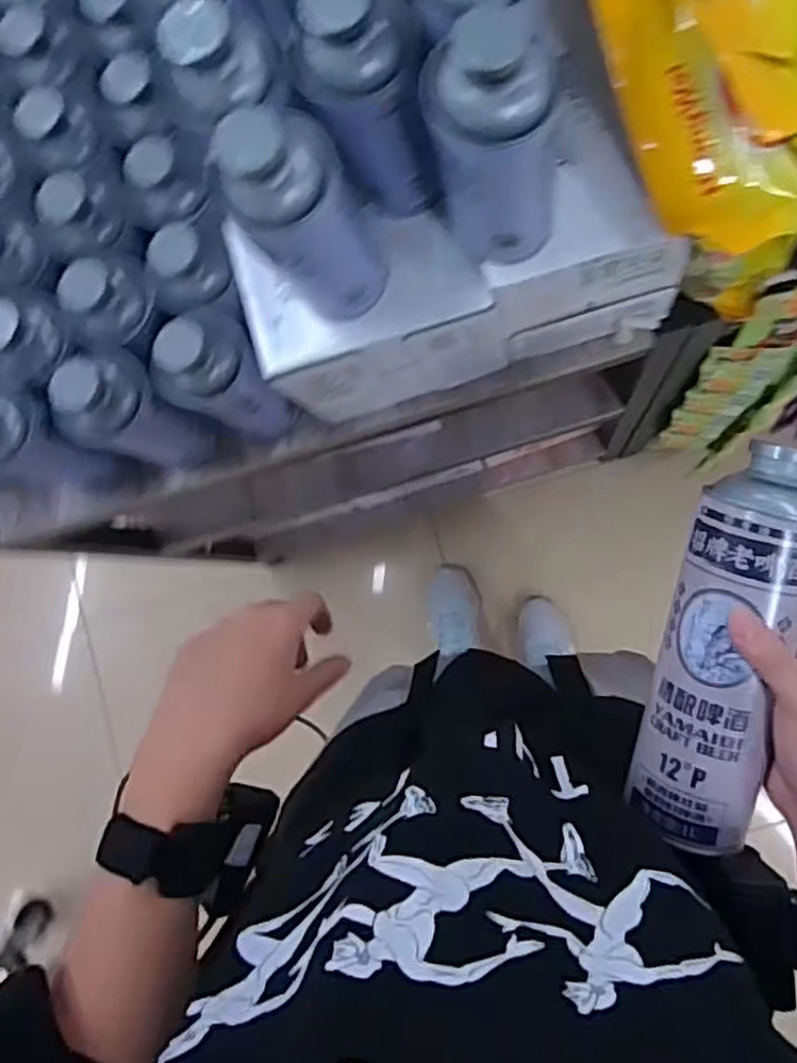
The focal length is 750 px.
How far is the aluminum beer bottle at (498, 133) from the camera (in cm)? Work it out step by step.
Edge pixels: (484, 4), (497, 264)
True span: about 17.3 cm
Apparent span = sqrt((497 - 484)^2 + (264 - 4)^2) = 260 px
Distance from the camera = focal length * true span / apparent span = 750 * 17.3 / 260 = 49.9 cm
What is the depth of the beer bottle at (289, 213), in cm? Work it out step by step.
Edge pixels: (250, 107), (345, 321)
True span: about 16.7 cm
Apparent span = sqrt((345 - 250)^2 + (321 - 107)^2) = 234 px
Distance from the camera = focal length * true span / apparent span = 750 * 16.7 / 234 = 53.5 cm
